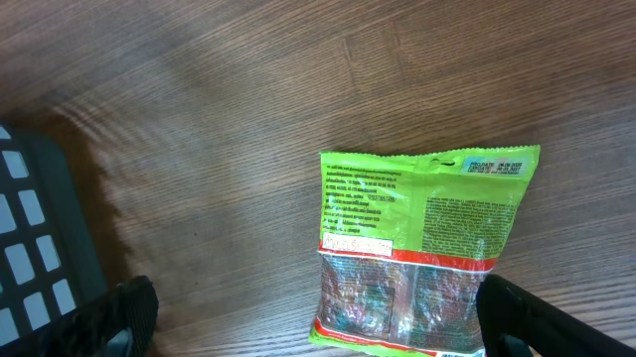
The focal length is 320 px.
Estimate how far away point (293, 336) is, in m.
0.277
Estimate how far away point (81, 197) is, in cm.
28.8
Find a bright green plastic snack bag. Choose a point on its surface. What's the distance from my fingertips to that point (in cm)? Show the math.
Where the fingertips would meet: pixel (315, 293), depth ≈ 9.5 cm
Bright green plastic snack bag: pixel (420, 209), depth ≈ 22.0 cm
Forward = object depth - fingertip depth = 22.0 - 9.5 = 12.5 cm
Right of the fingertips ≈ 7.0 cm
Down from the fingertips ≈ -1.3 cm
Straight-line distance = √(forward² + right² + down²) = √(12.5² + 7.0² + (-1.3)²) = 14.4 cm
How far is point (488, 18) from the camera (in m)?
0.225
